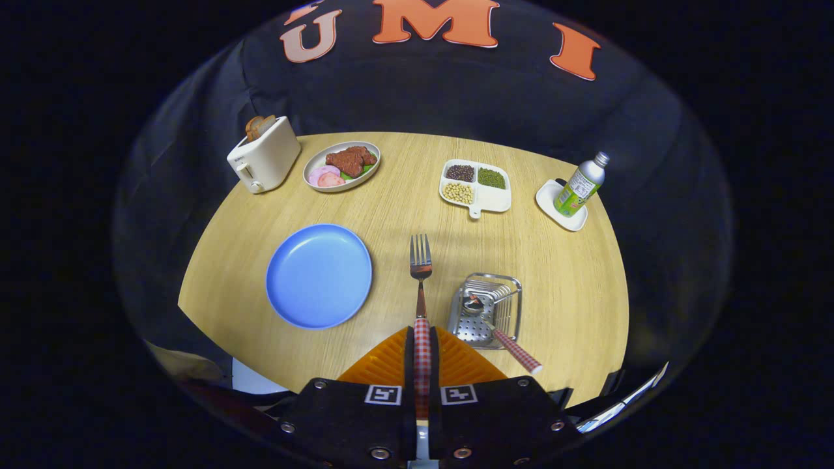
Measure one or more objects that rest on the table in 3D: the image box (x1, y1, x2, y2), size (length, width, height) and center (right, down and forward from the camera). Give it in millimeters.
white divided tray: [439, 159, 511, 219]; [144, 138, 18]; [118, -98, 412] mm
plate of food: [439, 159, 511, 219]; [178, 148, 19]; [121, -115, 421] mm

